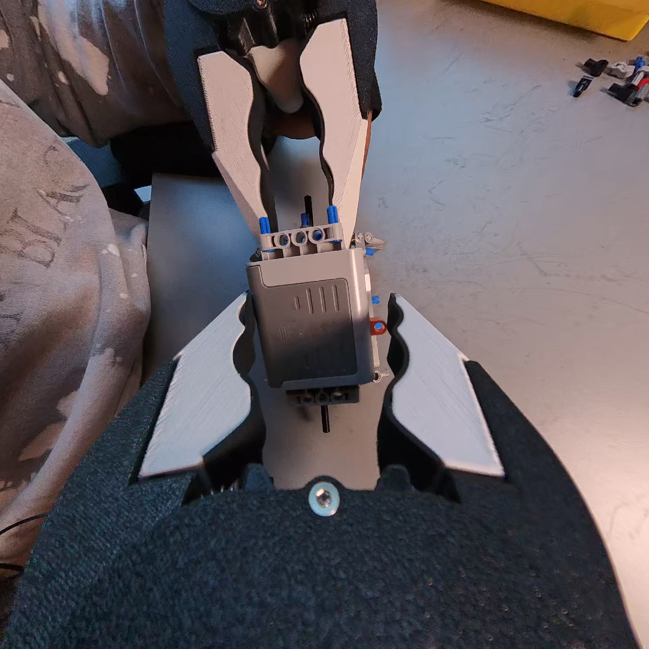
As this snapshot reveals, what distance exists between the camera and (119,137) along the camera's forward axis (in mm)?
270

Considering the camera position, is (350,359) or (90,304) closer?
(350,359)

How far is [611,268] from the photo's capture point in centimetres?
18.3

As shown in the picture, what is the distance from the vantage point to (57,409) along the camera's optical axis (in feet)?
0.551

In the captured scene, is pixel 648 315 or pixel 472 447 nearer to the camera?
pixel 472 447

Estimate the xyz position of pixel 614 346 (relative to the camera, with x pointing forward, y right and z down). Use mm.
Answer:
(170, 181, 14)

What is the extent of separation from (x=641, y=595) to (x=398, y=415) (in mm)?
190

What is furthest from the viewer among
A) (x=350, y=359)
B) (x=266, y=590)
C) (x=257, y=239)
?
(x=257, y=239)

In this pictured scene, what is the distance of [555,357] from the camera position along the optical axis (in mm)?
173

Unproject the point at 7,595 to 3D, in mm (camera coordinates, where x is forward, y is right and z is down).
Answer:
(175, -204, 174)

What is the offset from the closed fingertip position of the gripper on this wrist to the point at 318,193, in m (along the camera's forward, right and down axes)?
(0.084, -0.005, -0.100)

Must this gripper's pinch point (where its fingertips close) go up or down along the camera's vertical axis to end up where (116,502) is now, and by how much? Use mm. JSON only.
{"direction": "down", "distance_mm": 50}

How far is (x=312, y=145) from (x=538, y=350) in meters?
0.248

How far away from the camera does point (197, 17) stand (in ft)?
0.412

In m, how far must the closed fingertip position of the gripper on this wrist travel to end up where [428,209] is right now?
0.130

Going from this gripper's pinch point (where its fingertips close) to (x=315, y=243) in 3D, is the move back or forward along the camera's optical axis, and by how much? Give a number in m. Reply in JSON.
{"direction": "back", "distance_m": 0.028}

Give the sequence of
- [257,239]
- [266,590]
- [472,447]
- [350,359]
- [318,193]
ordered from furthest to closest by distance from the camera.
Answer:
[318,193], [257,239], [350,359], [472,447], [266,590]

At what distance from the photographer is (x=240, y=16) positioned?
0.404 feet

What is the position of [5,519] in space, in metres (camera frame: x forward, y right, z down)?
(0.151, -0.177, 0.108)

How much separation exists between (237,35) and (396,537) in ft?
0.644

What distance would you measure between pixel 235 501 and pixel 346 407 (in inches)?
5.43

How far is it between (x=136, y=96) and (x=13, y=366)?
231 mm

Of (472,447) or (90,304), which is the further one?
(90,304)

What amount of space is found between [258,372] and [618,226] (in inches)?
10.79

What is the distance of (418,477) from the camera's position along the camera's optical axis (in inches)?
2.69

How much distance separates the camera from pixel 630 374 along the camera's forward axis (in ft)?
0.539

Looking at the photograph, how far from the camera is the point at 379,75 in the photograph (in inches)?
10.45
